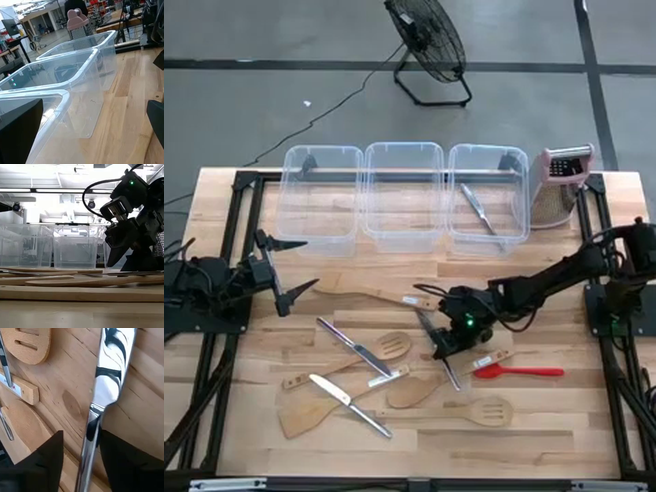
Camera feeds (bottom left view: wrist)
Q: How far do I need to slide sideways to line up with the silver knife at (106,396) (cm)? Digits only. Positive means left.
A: -0.8
